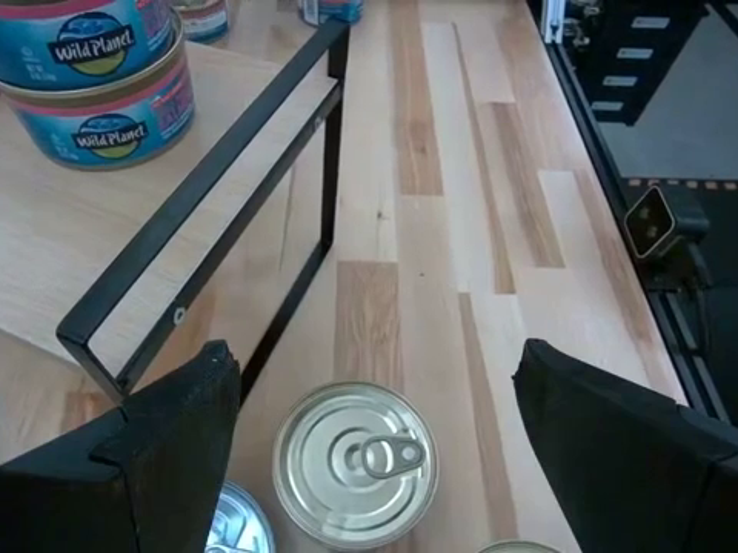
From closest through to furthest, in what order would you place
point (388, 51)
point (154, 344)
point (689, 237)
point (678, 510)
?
point (678, 510) → point (154, 344) → point (689, 237) → point (388, 51)

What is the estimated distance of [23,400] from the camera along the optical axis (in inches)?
11.94

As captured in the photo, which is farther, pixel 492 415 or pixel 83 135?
pixel 492 415

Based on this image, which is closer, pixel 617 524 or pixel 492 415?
pixel 617 524

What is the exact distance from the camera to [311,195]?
0.428m

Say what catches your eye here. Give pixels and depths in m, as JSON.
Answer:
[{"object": "pull-tab can", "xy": [354, 464], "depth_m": 0.259}]

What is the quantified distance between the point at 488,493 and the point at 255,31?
54.5 centimetres

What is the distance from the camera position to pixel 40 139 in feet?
0.671

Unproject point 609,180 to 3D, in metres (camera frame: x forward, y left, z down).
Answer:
(0.465, -0.216, -0.087)

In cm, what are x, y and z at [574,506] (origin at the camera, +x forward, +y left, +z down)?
(8.8, -3.5, 4.0)

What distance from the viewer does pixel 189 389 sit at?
0.259ft

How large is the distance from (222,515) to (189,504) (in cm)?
20.8

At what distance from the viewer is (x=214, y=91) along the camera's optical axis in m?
0.262

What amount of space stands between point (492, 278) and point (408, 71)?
0.281 metres

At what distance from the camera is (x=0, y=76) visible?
182 mm

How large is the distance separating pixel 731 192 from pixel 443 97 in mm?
1659

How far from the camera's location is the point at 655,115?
1.981 metres

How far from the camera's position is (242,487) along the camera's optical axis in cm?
28.6
